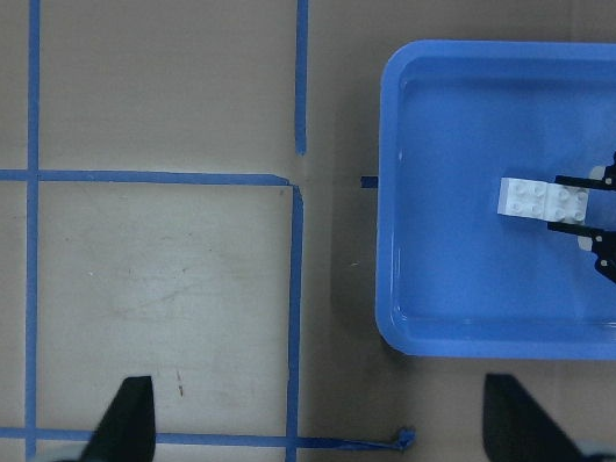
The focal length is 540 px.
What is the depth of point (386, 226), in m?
0.45
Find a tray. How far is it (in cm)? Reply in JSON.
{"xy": [464, 302], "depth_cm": 48.4}
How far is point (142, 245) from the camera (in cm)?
49.1
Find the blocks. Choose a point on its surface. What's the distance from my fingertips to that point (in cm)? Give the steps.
Where the fingertips would meet: at (321, 381), depth ≈ 16.0 cm
Blocks: at (534, 197), depth ≈ 45.9 cm
Ahead = object depth − fingertip depth = 45.9 − 16.0 = 29.9 cm
Right of the fingertips ≈ 20.4 cm
Down from the fingertips ≈ -4.9 cm
Straight-line distance = √(ahead² + right² + down²) = √(29.9² + 20.4² + (-4.9)²) = 36.5 cm
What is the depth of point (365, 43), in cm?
48.0
